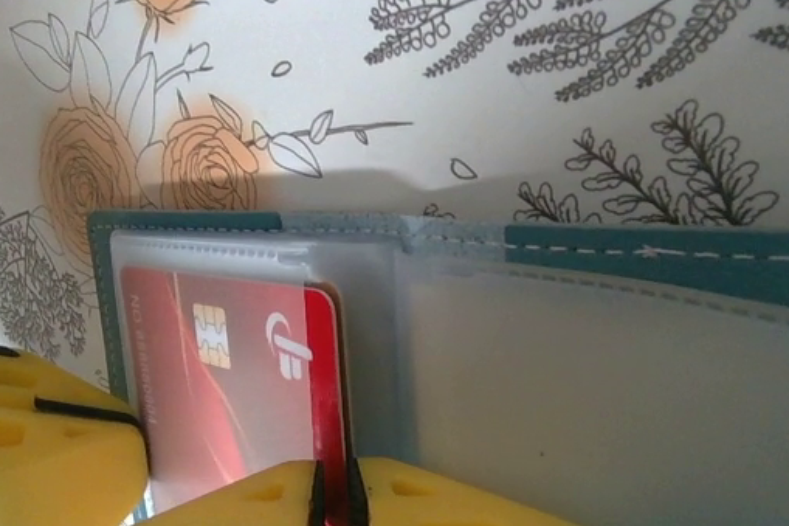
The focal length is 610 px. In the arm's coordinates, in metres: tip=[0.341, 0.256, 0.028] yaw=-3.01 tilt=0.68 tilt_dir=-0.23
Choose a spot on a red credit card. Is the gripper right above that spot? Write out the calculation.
Red credit card: pixel (225, 380)
Where the gripper would land: (337, 486)
Gap right in the image ≈ -0.022 m
Gap up in the image ≈ 0.013 m
Image right, in the arm's axes = (cos(yaw), sin(yaw)) = (cos(-3.01), sin(-3.01)) = (-0.991, -0.131)
Image up, in the arm's axes = (-sin(yaw), cos(yaw)) = (0.131, -0.991)
Move = gap right · image right + gap up · image up = -0.022 · (-0.991, -0.131) + 0.013 · (0.131, -0.991) = (0.024, -0.010) m
New position = tip + move = (0.341, 0.256) + (0.024, -0.010) = (0.365, 0.246) m
Length of the move = √(0.024² + (-0.010)²) = 0.026 m
Lined up (within 0.02 m)? 0.026 ≥ 0.02, so no
